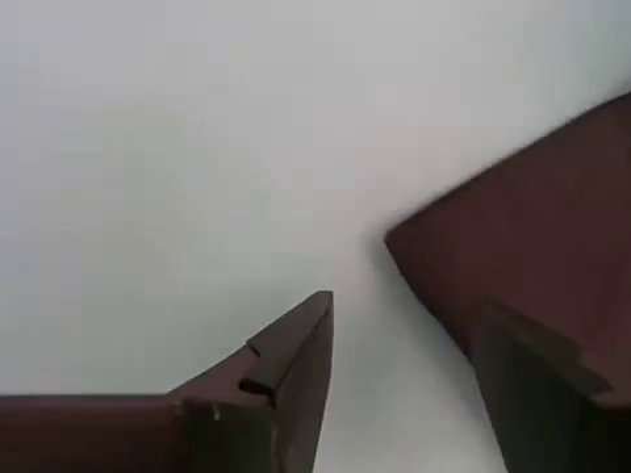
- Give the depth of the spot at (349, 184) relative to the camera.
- 14.3 cm.
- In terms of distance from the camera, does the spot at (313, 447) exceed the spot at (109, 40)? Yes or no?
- No.
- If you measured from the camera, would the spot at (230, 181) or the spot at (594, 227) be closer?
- The spot at (230, 181).
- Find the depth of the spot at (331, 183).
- 14.2 cm.
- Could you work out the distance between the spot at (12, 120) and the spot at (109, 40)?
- 3.5 cm.
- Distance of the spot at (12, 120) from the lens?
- 12.4 cm.
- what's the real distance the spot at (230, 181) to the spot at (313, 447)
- 8.2 cm.
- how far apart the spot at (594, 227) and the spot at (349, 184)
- 10.8 cm.
